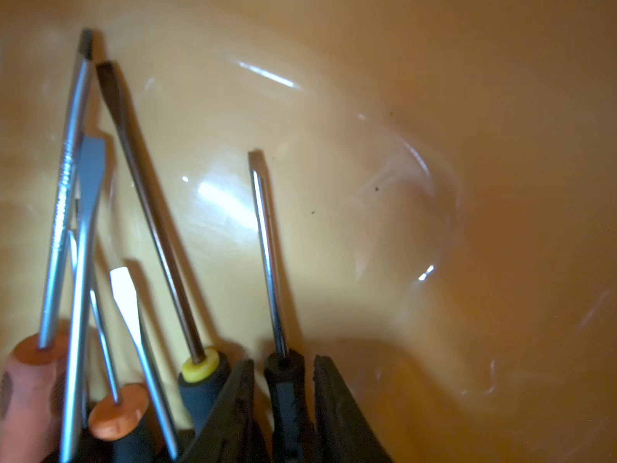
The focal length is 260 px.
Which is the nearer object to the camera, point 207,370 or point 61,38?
point 61,38

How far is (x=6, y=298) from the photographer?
86 millimetres

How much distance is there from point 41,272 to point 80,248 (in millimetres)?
28

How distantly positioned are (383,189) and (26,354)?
5.36 inches

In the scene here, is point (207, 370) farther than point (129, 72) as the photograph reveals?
Yes

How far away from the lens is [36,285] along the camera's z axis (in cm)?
8.9

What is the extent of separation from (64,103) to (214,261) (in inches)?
2.68

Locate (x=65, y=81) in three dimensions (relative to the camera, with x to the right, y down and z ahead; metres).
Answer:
(-0.077, -0.044, 0.074)

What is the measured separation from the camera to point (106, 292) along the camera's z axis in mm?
92

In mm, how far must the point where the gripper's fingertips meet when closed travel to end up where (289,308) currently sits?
22

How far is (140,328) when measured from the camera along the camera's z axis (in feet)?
0.31

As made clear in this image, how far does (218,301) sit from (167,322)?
0.077 feet

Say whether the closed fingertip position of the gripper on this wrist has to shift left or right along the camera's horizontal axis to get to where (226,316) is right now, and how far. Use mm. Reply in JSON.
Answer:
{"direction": "left", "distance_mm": 24}

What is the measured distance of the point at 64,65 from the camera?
72 millimetres

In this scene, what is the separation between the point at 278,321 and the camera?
98mm

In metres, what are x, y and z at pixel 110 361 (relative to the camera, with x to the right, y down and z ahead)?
(-0.078, 0.047, 0.095)

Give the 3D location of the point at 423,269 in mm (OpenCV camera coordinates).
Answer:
(40, 12, 96)

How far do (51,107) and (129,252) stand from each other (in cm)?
5.0

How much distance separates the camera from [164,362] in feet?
0.34

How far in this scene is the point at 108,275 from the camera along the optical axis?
91mm

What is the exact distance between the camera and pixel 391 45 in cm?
7.3

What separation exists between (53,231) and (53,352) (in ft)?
0.14

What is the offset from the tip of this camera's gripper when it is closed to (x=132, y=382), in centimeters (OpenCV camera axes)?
(-6.5, 1.0, 0.7)
